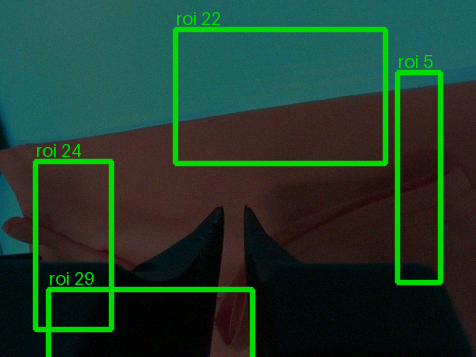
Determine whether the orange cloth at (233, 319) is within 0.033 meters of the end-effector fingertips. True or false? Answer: False
